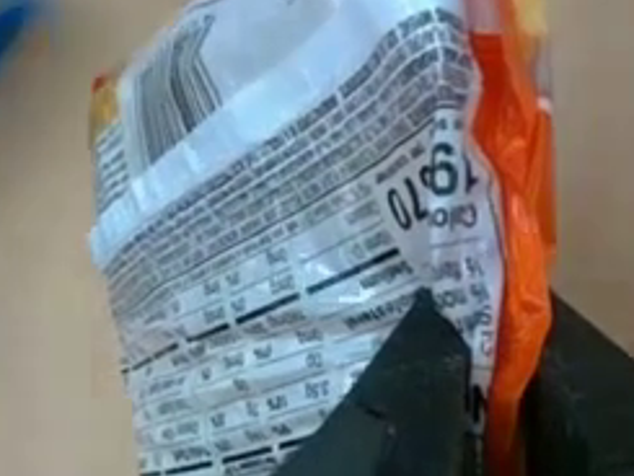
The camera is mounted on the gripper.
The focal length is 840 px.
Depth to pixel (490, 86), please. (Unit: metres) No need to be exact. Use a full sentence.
Pixel (490, 86) has a depth from the camera of 0.10m.
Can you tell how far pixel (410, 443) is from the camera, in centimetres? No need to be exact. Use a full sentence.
In camera coordinates, pixel (410, 443) has a depth of 7cm.
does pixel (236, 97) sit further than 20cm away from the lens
no
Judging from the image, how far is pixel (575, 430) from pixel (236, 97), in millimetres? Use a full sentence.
The straight-line distance between pixel (575, 430) and pixel (236, 97) is 82mm.
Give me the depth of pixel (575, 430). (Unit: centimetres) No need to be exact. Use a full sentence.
Pixel (575, 430) sits 7cm from the camera.
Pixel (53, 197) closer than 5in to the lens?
no
